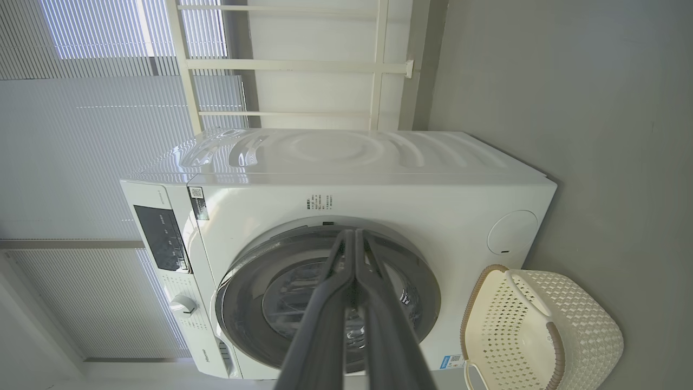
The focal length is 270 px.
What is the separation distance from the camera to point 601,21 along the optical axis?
1.351 feet

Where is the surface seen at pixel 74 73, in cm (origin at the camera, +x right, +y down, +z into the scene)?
(-123.6, -55.5, 114.6)

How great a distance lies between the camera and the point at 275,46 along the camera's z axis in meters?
1.095

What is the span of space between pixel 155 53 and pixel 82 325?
6.442 ft

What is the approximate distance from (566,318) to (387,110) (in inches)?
42.26

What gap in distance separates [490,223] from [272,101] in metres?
1.024

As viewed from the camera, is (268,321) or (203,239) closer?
(203,239)

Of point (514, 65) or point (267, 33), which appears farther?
point (267, 33)

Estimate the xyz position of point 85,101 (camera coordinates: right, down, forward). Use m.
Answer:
(-1.222, -0.439, 1.193)

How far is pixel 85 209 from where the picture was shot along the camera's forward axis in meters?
1.406

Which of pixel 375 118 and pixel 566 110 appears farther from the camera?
pixel 375 118

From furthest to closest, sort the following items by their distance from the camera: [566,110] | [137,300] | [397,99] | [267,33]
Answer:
[137,300], [397,99], [267,33], [566,110]

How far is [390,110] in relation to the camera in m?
1.258

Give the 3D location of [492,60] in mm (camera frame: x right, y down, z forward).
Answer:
(408, -373, 726)

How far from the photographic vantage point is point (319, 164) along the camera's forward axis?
1.691ft

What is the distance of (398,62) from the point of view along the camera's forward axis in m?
1.161

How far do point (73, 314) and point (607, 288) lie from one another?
2735 mm

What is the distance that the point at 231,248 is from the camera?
504 millimetres

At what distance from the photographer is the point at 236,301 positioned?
51.9 cm

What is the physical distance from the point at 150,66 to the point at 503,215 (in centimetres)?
148.6

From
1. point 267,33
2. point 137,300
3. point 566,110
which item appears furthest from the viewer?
point 137,300

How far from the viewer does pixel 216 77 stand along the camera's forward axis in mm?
1135

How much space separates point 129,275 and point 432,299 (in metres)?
1.886
